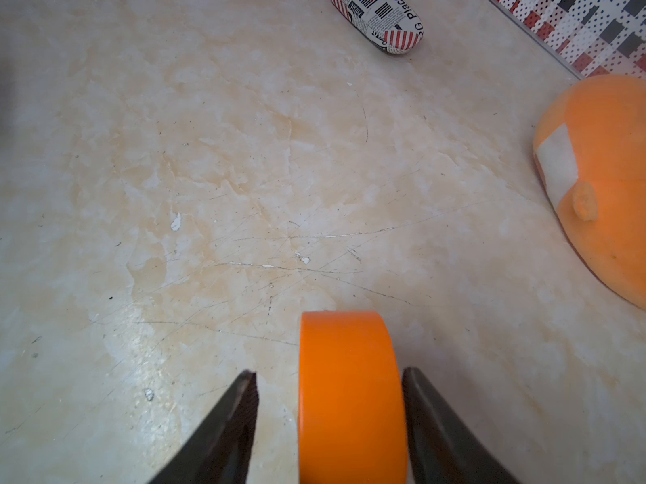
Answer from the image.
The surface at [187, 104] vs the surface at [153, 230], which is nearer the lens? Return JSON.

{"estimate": "surface at [153, 230]"}

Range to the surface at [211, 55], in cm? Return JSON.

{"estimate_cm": 33.2}

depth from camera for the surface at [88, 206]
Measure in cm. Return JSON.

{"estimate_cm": 24.2}

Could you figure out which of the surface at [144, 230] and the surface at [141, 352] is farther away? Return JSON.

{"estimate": "surface at [144, 230]"}

